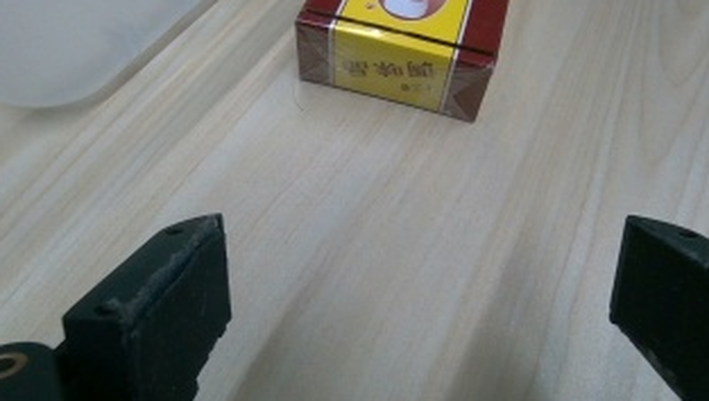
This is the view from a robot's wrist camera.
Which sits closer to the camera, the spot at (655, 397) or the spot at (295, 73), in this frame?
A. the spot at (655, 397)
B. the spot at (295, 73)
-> A. the spot at (655, 397)
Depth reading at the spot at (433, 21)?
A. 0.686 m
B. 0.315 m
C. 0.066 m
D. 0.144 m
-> D. 0.144 m
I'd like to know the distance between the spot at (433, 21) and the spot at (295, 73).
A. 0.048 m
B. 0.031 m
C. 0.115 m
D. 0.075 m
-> A. 0.048 m
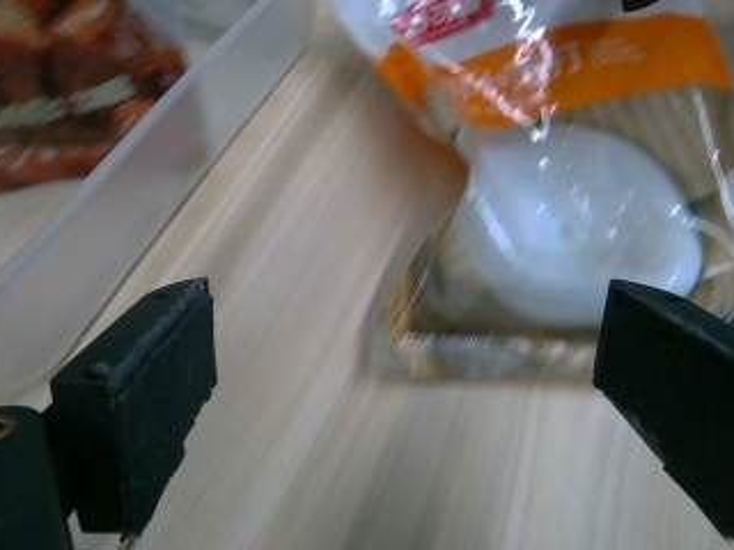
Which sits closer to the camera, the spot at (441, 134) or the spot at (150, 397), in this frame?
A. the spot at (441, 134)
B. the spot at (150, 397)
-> B. the spot at (150, 397)
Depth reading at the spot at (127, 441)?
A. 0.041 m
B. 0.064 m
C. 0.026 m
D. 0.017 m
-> B. 0.064 m
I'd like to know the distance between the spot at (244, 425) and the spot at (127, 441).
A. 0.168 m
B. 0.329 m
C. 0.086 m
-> C. 0.086 m
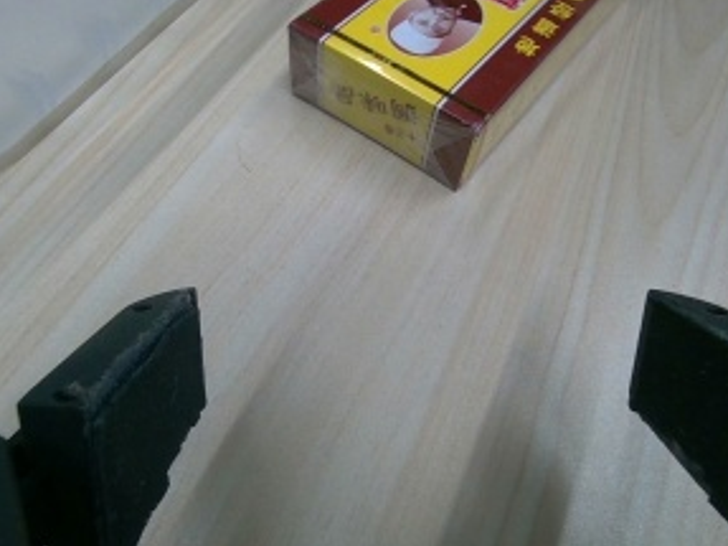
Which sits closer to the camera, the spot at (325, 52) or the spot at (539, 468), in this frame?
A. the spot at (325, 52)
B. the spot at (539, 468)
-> B. the spot at (539, 468)
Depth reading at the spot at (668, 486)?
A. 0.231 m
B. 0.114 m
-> B. 0.114 m
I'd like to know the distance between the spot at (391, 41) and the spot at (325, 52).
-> 0.017 m
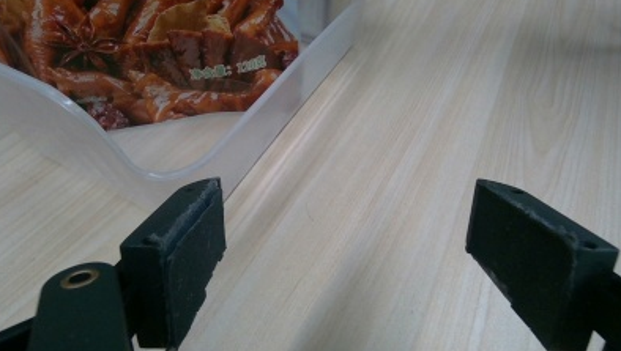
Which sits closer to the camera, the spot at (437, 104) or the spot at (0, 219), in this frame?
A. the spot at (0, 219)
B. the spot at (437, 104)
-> A. the spot at (0, 219)
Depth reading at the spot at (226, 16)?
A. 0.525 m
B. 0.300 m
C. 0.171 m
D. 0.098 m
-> C. 0.171 m
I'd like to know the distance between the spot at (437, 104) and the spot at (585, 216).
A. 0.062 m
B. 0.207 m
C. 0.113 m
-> C. 0.113 m
